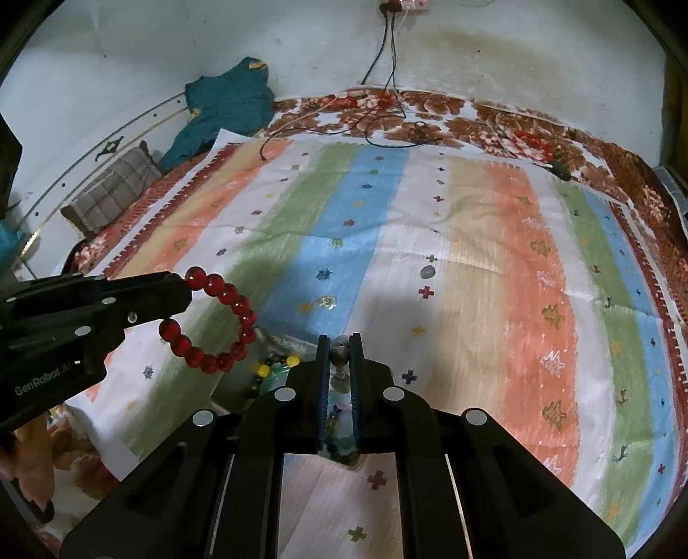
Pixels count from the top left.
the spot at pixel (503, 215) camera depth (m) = 0.406
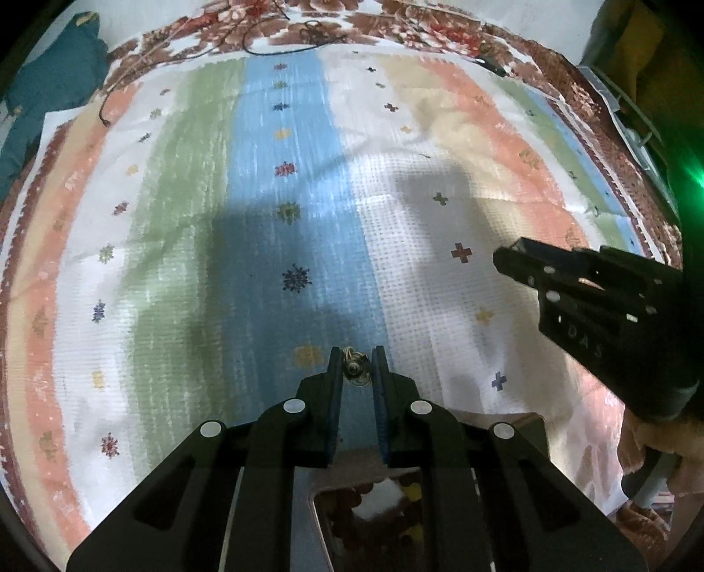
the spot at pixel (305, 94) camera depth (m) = 0.279
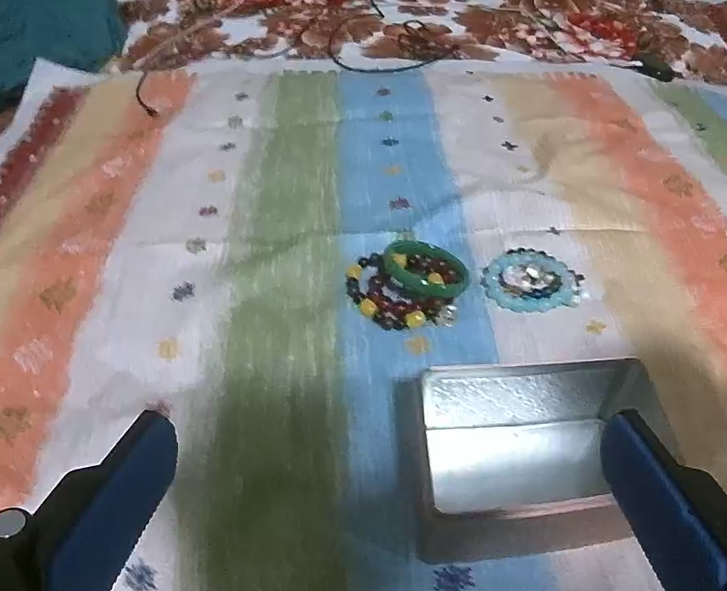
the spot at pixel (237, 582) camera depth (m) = 0.254
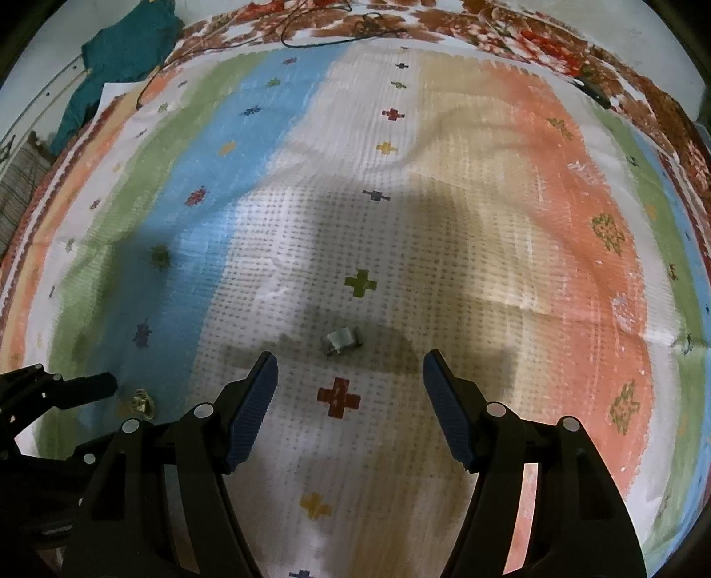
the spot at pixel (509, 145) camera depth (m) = 0.177
